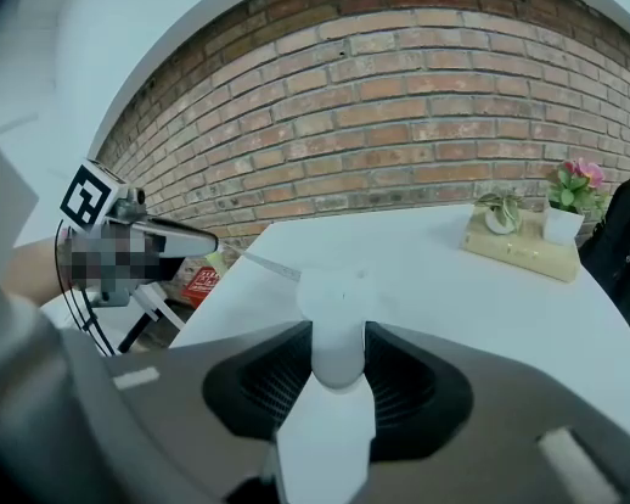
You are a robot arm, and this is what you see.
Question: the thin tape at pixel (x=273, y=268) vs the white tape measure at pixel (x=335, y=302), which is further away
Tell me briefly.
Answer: It would be the thin tape.

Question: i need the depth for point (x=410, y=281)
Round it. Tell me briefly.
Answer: About 11 inches from the camera.

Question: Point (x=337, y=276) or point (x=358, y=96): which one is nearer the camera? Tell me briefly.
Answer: Should be point (x=337, y=276).

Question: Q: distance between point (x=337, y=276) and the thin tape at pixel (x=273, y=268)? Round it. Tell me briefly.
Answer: My estimate is 12 inches.

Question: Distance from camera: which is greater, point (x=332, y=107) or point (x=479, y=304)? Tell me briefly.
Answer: It's point (x=332, y=107).

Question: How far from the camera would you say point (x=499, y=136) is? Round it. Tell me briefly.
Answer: 11 inches, roughly.

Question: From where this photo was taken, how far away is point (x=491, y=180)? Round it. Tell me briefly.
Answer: I'd say 14 inches.

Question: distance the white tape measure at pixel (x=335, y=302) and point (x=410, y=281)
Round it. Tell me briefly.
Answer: Approximately 9 inches.

